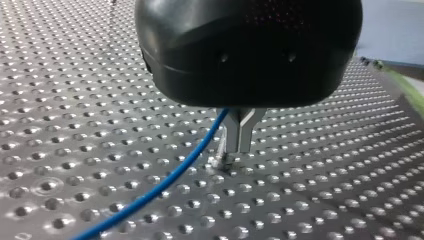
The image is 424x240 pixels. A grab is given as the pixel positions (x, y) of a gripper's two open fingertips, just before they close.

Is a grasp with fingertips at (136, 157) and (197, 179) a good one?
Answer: No

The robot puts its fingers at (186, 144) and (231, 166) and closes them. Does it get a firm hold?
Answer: Yes

